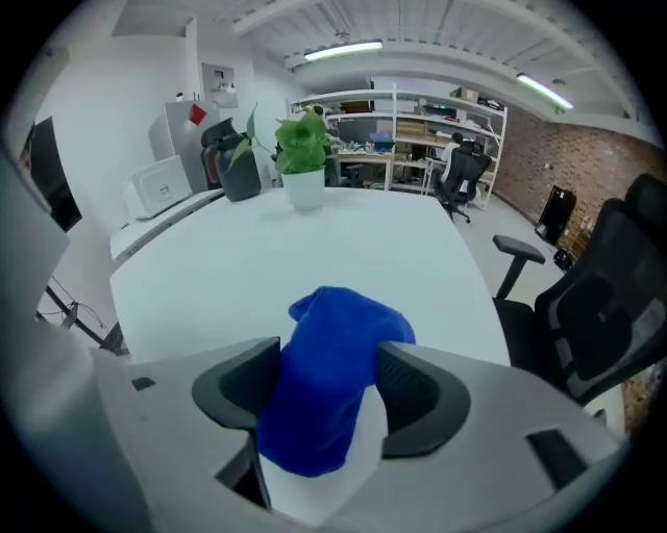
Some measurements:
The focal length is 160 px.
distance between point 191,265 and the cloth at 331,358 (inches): 11.3
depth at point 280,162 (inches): 11.6
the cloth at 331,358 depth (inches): 3.1
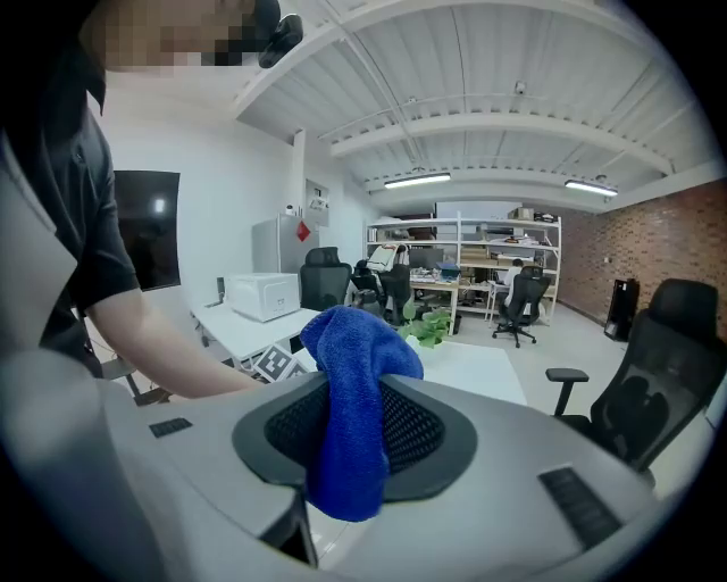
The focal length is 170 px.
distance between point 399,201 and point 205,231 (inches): 145.9
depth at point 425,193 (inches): 131.7
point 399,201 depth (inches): 144.8
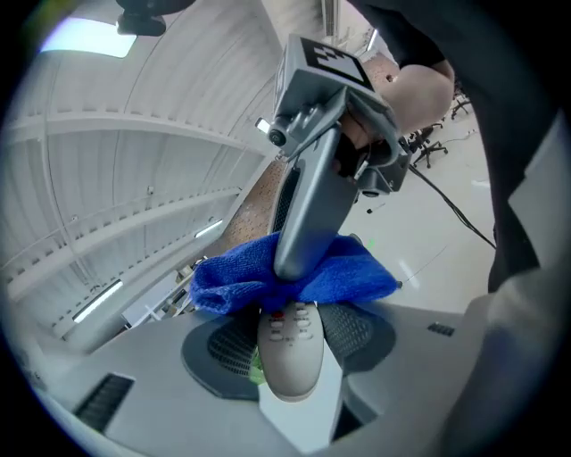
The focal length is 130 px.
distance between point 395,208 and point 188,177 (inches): 140.2
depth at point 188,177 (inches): 82.5
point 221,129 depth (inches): 74.8
